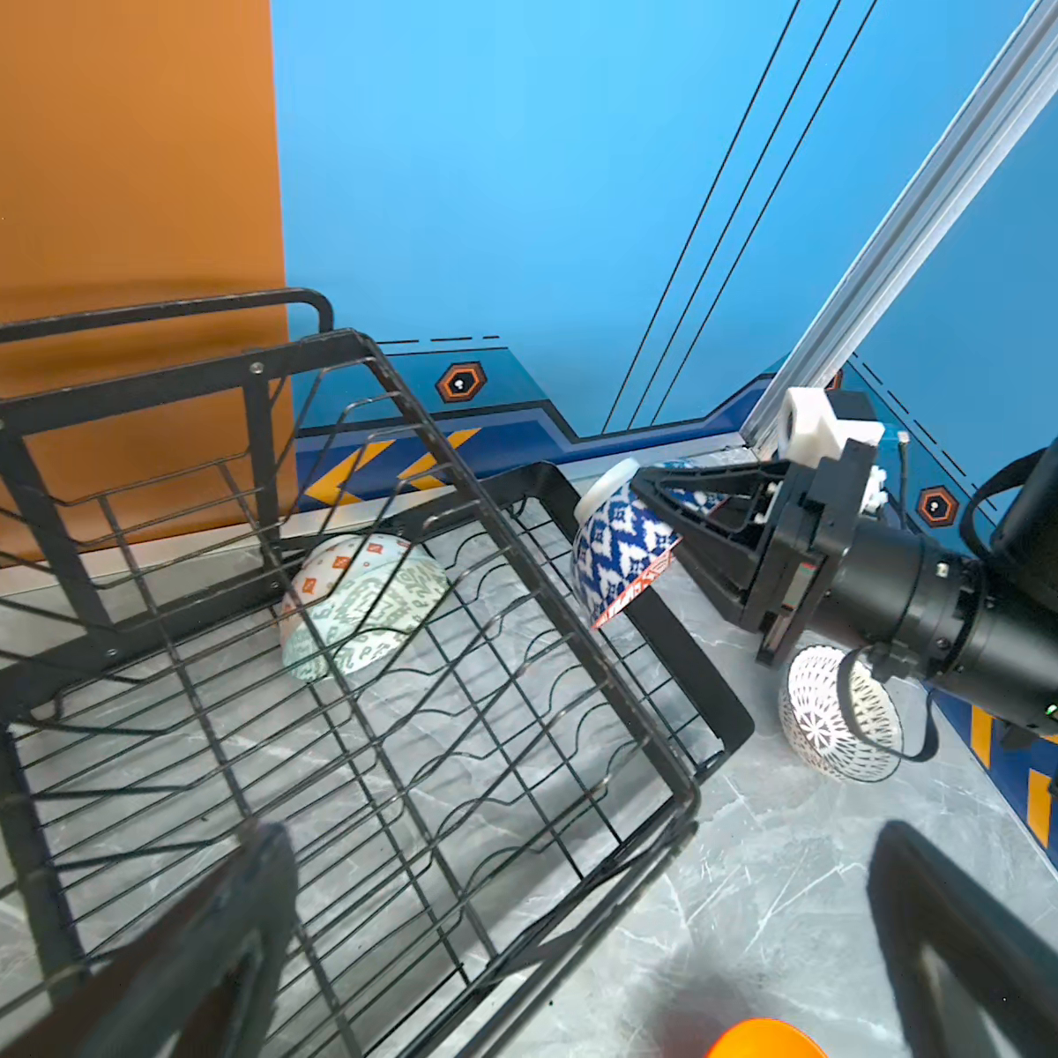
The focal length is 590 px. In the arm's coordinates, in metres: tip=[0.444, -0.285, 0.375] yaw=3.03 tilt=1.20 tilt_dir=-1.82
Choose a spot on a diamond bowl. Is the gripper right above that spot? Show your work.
Diamond bowl: pixel (622, 549)
Where the gripper would land: (379, 1014)
Offset right in the picture: about 0.064 m
Offset up in the picture: about 0.165 m
Picture right, in the arm's axes = (cos(yaw), sin(yaw)) = (cos(3.03), sin(3.03)) = (-0.994, 0.111)
Picture up, in the arm's axes = (-sin(yaw), cos(yaw)) = (-0.111, -0.994)
Move = offset right * picture right + offset up * picture up = 0.064 * (-0.994, 0.111) + 0.165 * (-0.111, -0.994) = (-0.082, -0.157) m
Target = tip + move = (0.444, -0.285) + (-0.082, -0.157) = (0.362, -0.442) m
Distance to move = sqrt((-0.082)^2 + (-0.157)^2) = 0.177 m
Lined up (within 0.02 m)? 0.177 >= 0.02, so no
